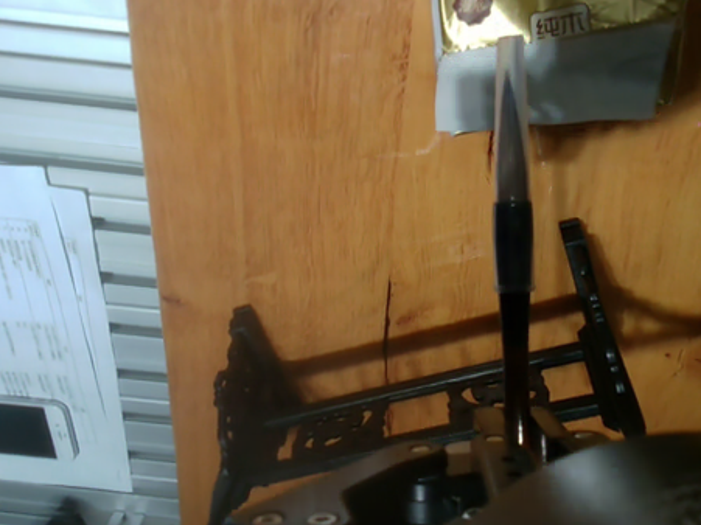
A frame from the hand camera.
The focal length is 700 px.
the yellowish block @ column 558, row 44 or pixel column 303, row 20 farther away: pixel column 303, row 20
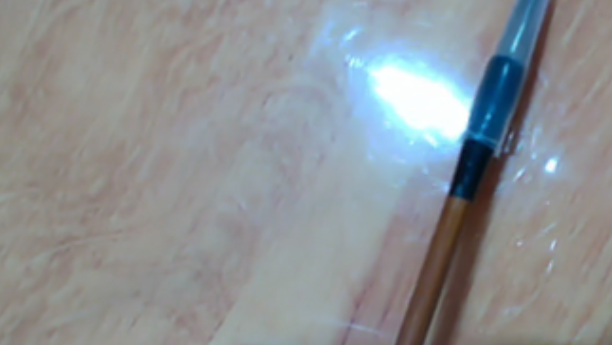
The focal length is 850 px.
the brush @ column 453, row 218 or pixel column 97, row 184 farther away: pixel column 97, row 184
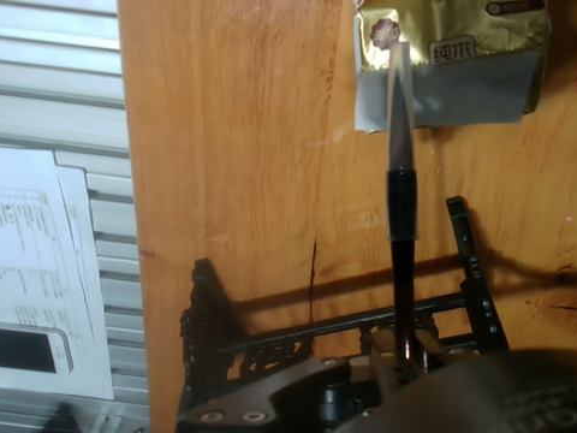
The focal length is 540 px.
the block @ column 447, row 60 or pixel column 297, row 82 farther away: pixel column 297, row 82
